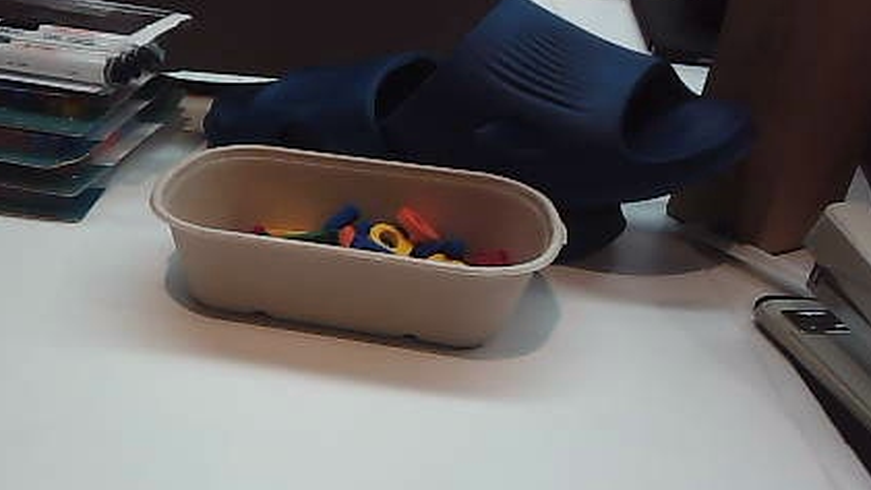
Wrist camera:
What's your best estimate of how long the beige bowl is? Approx. 16.7 centimetres
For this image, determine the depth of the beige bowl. Approx. 42.5 centimetres
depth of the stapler Approx. 40.0 centimetres
